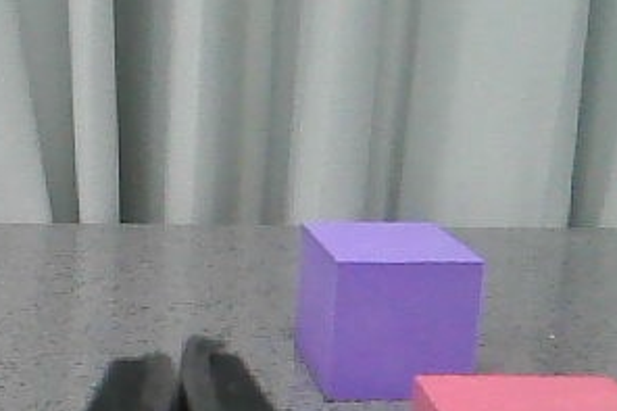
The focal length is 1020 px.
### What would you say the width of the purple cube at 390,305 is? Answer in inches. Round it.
3 in

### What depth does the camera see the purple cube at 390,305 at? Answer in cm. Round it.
41 cm

